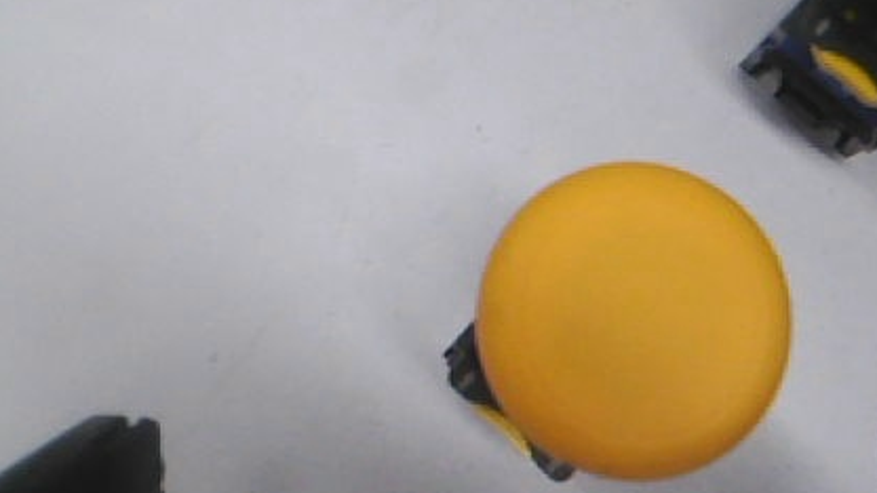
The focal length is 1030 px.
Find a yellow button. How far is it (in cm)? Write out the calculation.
Position in the image: (635, 325)
Edge pixels: (633, 163), (633, 477)
Apparent span = 477 - 163 = 314 px
Actual span: about 3.8 cm
Depth = focal length * actual span / apparent span = 1030 * 3.8 / 314 = 12.5 cm
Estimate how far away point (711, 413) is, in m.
0.121
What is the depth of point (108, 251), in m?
0.192
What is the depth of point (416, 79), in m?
0.203
